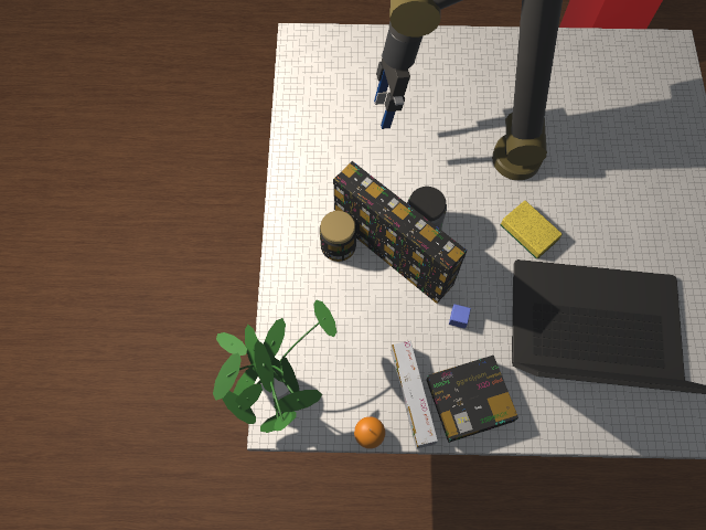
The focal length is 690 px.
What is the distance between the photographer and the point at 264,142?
8.594ft

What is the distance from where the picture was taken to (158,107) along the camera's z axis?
2679mm

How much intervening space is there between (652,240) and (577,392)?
396 millimetres

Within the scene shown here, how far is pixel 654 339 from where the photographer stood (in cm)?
141.2

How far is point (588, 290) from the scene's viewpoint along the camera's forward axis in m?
1.453

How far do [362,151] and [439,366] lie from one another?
0.530m

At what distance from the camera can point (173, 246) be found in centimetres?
245.2

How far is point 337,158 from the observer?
1588 millimetres

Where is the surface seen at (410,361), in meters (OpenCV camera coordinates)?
(0.114, 0.191, 1.359)

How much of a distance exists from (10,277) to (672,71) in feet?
7.119

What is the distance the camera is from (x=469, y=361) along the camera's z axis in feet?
4.610

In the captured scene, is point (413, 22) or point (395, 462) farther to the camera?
point (395, 462)

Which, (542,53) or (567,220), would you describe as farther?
(567,220)

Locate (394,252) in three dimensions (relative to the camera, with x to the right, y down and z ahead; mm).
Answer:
(85, -26, 1408)

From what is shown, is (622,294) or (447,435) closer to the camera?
(447,435)

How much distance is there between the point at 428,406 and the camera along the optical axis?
1.325 metres

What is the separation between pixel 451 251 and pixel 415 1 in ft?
1.467
